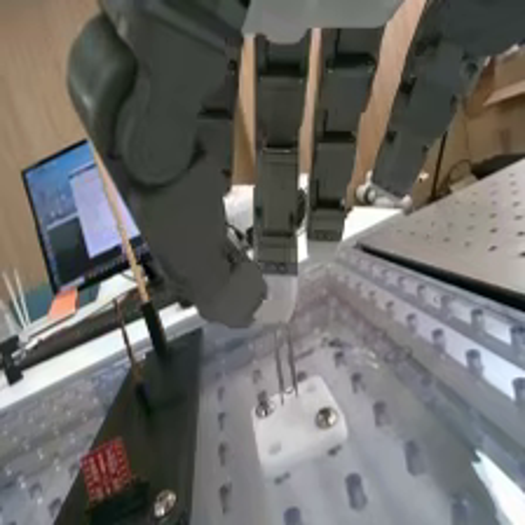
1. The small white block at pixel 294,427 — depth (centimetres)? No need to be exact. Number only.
15
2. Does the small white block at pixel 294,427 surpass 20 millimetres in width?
yes
